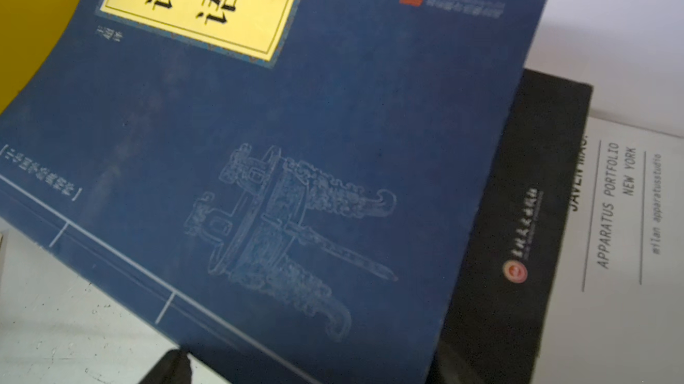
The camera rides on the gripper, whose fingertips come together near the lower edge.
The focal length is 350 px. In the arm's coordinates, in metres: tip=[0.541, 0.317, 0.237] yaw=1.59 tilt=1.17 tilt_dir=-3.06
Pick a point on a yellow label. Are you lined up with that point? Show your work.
Yellow label: at (201, 2)
Going straight down, the gripper lands at: (299, 363)
Offset right in the picture ≈ -0.033 m
Offset up in the picture ≈ 0.113 m
Picture right, in the arm's axes = (cos(yaw), sin(yaw)) = (cos(1.59), sin(1.59)) = (-0.019, 1.000)
Picture up, in the arm's axes = (-sin(yaw), cos(yaw)) = (-1.000, -0.019)
Move = offset right × picture right + offset up × picture up = -0.033 × (-0.019, 1.000) + 0.113 × (-1.000, -0.019) = (-0.112, -0.035) m
Target = tip + move = (0.541, 0.317) + (-0.112, -0.035) = (0.429, 0.282) m
Distance to move = √((-0.112)² + (-0.035)²) = 0.117 m
Lined up (within 0.02 m)? 0.117 ≥ 0.02, so no
